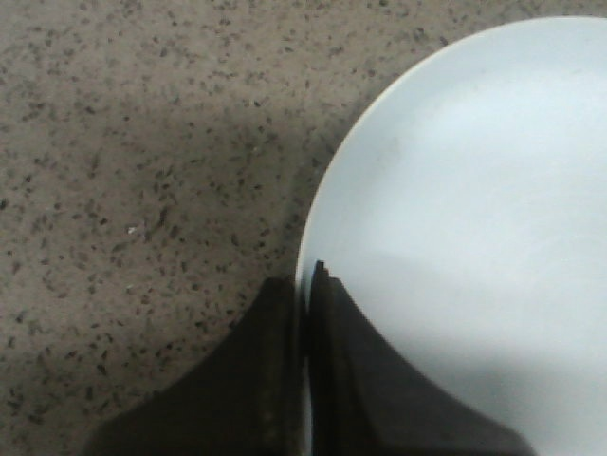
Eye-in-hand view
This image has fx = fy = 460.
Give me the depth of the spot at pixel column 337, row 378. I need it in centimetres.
8.0 centimetres

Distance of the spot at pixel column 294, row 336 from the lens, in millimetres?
105 millimetres

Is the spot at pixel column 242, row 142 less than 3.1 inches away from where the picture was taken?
no

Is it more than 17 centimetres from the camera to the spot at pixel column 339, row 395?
no

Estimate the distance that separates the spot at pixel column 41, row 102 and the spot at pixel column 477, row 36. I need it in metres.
0.136 metres

